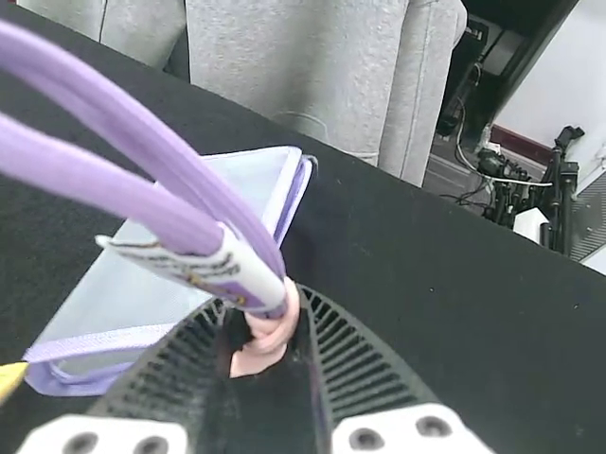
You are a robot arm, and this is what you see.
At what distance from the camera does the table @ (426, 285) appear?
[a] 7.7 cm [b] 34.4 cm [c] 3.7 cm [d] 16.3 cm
b
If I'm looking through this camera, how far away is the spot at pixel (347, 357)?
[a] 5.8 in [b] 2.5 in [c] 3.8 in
c
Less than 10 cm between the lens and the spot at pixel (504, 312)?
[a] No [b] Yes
a
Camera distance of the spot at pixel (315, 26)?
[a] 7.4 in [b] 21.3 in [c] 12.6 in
b
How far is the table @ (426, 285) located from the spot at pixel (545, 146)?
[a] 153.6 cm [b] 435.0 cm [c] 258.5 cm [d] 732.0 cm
a
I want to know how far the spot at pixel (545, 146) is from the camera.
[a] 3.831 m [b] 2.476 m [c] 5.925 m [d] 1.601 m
d
